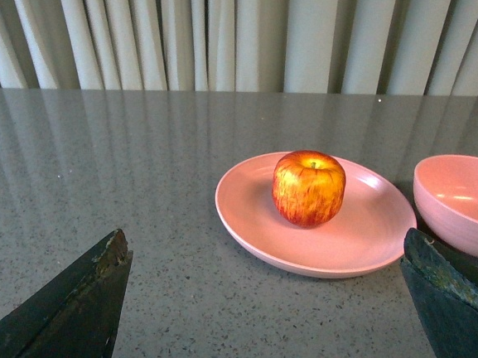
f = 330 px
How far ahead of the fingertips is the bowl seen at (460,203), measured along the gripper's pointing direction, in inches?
8.4in.

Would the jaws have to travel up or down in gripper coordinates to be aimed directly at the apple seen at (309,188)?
Down.

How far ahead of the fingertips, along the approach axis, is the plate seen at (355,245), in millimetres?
151mm.

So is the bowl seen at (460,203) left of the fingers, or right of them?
Right.

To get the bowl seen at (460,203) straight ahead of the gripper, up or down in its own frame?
Down.

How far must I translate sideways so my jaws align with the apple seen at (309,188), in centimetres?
Right: 6.2cm.

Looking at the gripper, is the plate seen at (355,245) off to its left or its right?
Right.

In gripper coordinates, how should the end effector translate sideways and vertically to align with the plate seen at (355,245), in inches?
Right: 4.3in, then down: 6.0in.

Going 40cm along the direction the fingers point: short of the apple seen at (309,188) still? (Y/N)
N.

